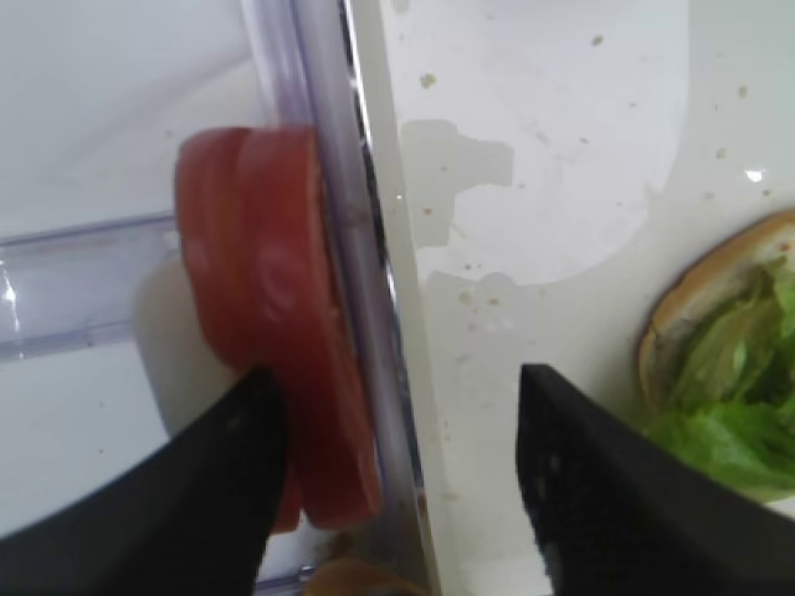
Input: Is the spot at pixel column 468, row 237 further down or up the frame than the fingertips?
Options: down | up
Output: up
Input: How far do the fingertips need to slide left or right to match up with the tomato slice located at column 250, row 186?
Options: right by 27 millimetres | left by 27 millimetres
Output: left by 27 millimetres
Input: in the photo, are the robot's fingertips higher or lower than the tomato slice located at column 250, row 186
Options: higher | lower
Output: lower
